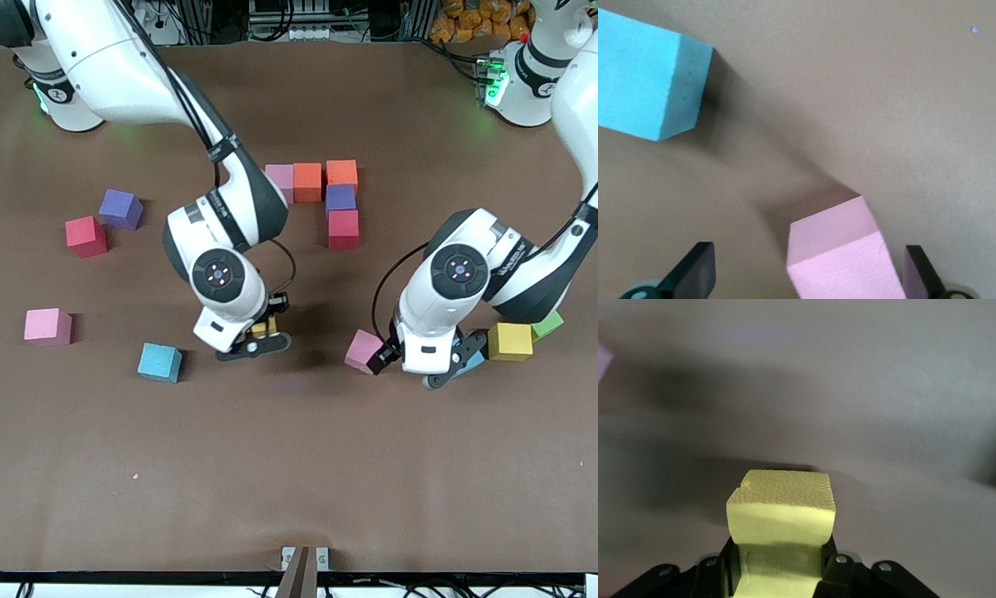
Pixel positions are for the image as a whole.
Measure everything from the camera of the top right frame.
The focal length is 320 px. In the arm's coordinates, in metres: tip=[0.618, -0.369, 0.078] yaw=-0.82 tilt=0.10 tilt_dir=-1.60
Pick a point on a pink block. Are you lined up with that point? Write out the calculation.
Pink block: at (843, 270)
Where the gripper would land: (809, 203)
Error right in the picture ≈ 0.019 m
Error up in the picture ≈ -0.019 m
Picture right, in the arm's axes = (cos(yaw), sin(yaw)) = (cos(-0.82), sin(-0.82)) = (0.682, -0.731)
Picture up, in the arm's axes = (-sin(yaw), cos(yaw)) = (0.731, 0.682)
Move = error right × picture right + error up × picture up = 0.019 × (0.682, -0.731) + (-0.019) × (0.731, 0.682) = (-0.001, -0.027) m
Target = tip + move = (0.618, -0.369) + (-0.001, -0.027) = (0.617, -0.396) m
Distance to move = √((-0.001)² + (-0.027)²) = 0.027 m
Lined up (within 0.02 m)? 0.027 ≥ 0.02, so no
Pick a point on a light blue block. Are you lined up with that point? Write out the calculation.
Light blue block: at (629, 78)
Where the gripper would land: (809, 203)
Error right in the picture ≈ -0.092 m
Error up in the picture ≈ 0.094 m
Picture right, in the arm's axes = (cos(yaw), sin(yaw)) = (cos(-0.82), sin(-0.82)) = (0.682, -0.731)
Picture up, in the arm's axes = (-sin(yaw), cos(yaw)) = (0.731, 0.682)
Move = error right × picture right + error up × picture up = -0.092 × (0.682, -0.731) + 0.094 × (0.731, 0.682) = (0.006, 0.131) m
Target = tip + move = (0.618, -0.369) + (0.006, 0.131) = (0.624, -0.238) m
Distance to move = √(0.006² + 0.131²) = 0.131 m
Lined up (within 0.02 m)? 0.131 ≥ 0.02, so no
